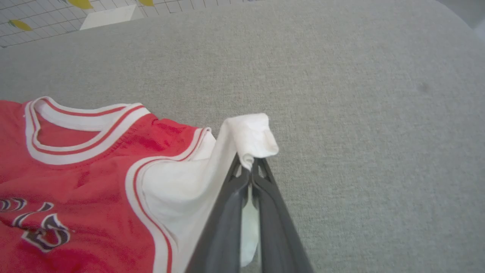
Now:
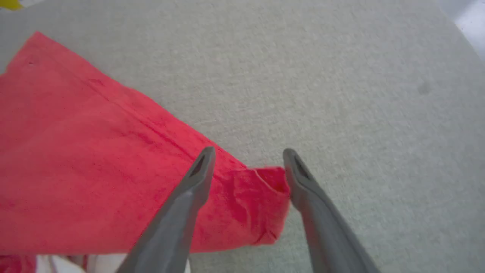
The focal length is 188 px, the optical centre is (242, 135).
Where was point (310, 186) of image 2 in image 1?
on the gripper
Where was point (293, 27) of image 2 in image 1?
[390, 113]
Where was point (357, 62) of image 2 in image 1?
[453, 166]
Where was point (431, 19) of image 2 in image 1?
out of view
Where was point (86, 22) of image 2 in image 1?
[179, 64]
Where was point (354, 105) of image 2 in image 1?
[448, 214]
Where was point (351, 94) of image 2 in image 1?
[446, 201]
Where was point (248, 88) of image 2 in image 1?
[344, 175]
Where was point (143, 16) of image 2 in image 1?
[236, 71]
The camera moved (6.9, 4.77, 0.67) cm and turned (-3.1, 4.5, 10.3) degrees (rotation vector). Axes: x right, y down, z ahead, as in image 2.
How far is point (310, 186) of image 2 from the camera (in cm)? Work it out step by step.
Same point in image 1: it moves with the camera, so can't triangulate
Estimated depth ≈ 8.1 cm
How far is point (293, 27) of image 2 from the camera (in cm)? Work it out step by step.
Same point in image 1: (390, 113)
Lens distortion: small
Corrected for the turn = (390, 113) rotated by (3.1, -4.5, -10.3) degrees = (362, 80)
Parallax in x = 362 − 293 = 69 px
Pixels from centre = 362 − 242 = 120 px
Depth = (focal length × move right − pixels from centre × move ahead) / parallax = (188 × 6.9 − 120 × 0.67) / 69 = (1297.2 − 80.4) / 69 = 1216.8 / 69 = 17.6 cm
